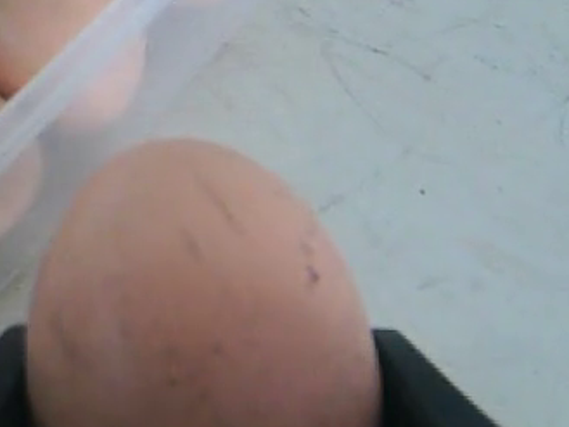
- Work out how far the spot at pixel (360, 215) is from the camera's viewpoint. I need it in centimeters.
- The spot at pixel (360, 215) has a depth from the camera of 21.4 centimeters.
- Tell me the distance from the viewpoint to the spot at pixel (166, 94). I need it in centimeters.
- The spot at pixel (166, 94) sits 22.3 centimeters from the camera.
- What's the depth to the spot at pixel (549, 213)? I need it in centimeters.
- The spot at pixel (549, 213) lies at roughly 21.9 centimeters from the camera.
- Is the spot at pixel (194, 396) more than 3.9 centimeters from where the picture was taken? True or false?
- true
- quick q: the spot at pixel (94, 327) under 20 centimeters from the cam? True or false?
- true
